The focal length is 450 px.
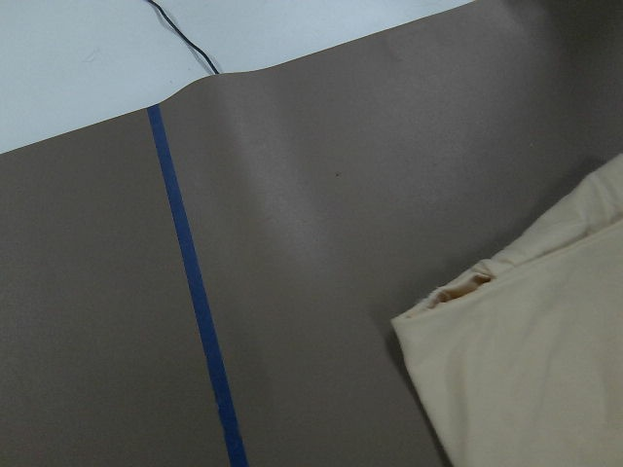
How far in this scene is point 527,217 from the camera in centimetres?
31.1

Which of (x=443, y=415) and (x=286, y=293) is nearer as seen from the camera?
(x=443, y=415)

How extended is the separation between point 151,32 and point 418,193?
41.3cm

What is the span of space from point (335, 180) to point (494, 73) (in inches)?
6.20

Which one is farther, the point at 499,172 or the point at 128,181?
the point at 128,181

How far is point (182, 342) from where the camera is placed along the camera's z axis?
29.8 centimetres

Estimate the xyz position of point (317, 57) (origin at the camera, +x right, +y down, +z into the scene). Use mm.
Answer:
(5, -149, 379)

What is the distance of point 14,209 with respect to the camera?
0.347 metres

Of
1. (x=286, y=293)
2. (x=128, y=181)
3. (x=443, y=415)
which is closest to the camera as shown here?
(x=443, y=415)

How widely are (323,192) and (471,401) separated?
168 millimetres

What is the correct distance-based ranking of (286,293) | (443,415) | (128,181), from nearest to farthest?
(443,415) < (286,293) < (128,181)

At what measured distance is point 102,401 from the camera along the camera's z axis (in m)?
0.288

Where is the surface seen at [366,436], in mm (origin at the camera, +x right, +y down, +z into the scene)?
(32, 118, 268)

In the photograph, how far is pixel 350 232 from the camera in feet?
1.043

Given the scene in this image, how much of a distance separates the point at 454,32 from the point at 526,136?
113 millimetres

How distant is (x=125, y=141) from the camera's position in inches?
14.27

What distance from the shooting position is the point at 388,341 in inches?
11.32

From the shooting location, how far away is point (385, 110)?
0.354 metres

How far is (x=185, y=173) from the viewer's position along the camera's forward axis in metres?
0.347

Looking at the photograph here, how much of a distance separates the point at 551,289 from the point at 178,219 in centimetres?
25.9

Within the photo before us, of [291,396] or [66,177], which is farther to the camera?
[66,177]

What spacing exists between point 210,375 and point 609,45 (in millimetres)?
394

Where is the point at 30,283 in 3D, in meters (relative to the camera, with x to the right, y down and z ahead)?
(-0.201, 0.034, 0.323)
